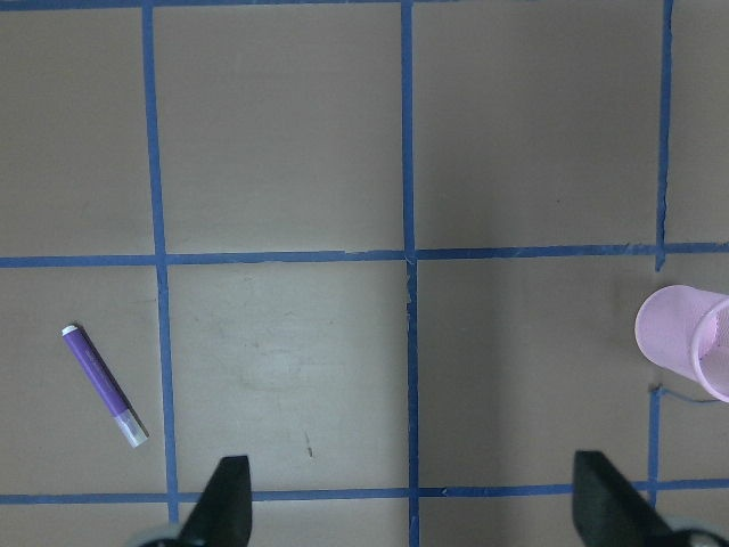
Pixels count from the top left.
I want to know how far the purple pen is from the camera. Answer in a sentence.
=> The purple pen sits about 51.2 centimetres away.
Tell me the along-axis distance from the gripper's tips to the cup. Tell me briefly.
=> Close to 26.2 centimetres.
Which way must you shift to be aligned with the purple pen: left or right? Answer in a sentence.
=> I'd say left.
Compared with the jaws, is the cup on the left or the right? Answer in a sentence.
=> Pretty sure it's right.
